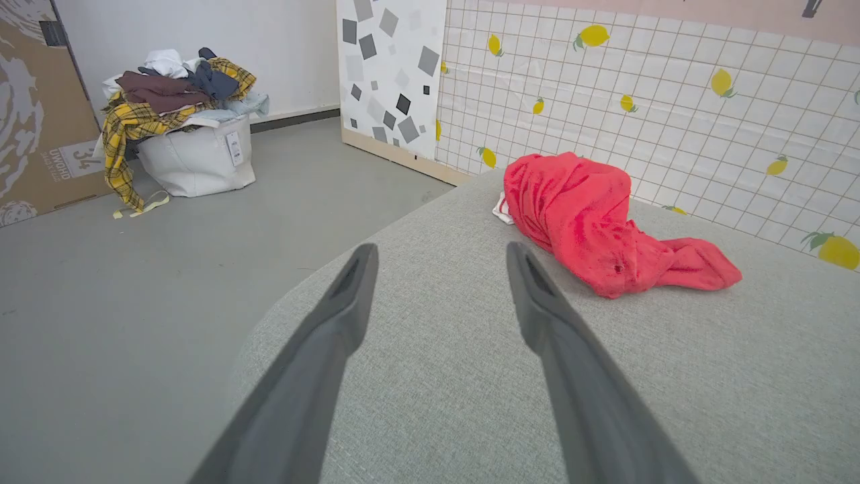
### Who's closer to the camera, the tag @ column 234, row 145 or the garment @ column 168, row 93?
The garment.

### How wide is the garment @ column 168, row 93 where the fingers would close on it?
4.3 in.

